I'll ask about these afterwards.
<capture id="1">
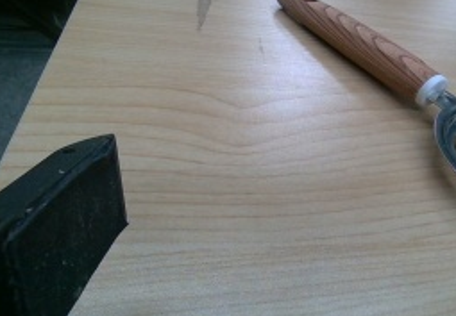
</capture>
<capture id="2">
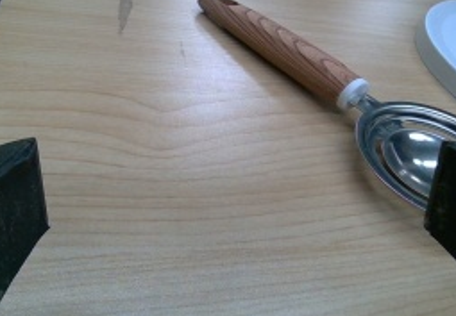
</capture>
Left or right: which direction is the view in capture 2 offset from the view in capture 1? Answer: right
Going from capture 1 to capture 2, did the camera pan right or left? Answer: right
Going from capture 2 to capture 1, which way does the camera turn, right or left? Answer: left
